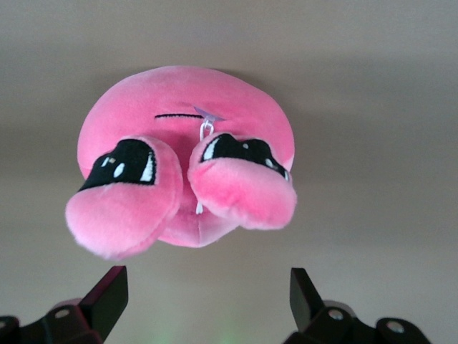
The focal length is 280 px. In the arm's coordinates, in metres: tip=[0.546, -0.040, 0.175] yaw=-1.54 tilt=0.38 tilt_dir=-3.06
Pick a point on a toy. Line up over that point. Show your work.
Toy: pixel (185, 142)
Spot straight below the gripper: (213, 242)
Gap right in the image ≈ -0.014 m
Gap up in the image ≈ 0.066 m
Image right, in the arm's axes = (cos(yaw), sin(yaw)) = (cos(-1.54), sin(-1.54)) = (0.031, -1.000)
Image up, in the arm's axes = (-sin(yaw), cos(yaw)) = (1.000, 0.031)
Move = gap right × image right + gap up × image up = -0.014 × (0.031, -1.000) + 0.066 × (1.000, 0.031) = (0.066, 0.016) m
Goal = tip + move = (0.546, -0.040) + (0.066, 0.016) = (0.612, -0.024) m
Distance to move = √(0.066² + 0.016²) = 0.068 m
Already lined up (within 0.02 m)? 0.068 ≥ 0.02, so no
